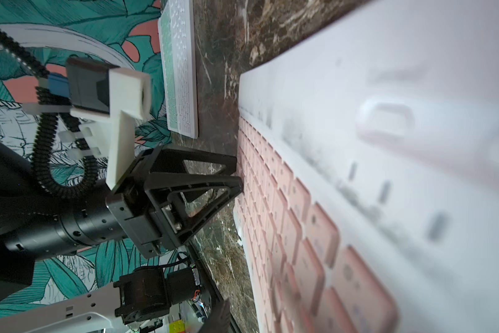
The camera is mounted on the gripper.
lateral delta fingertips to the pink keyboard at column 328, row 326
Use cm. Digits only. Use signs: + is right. 2.0
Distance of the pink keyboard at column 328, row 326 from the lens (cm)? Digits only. 7.6
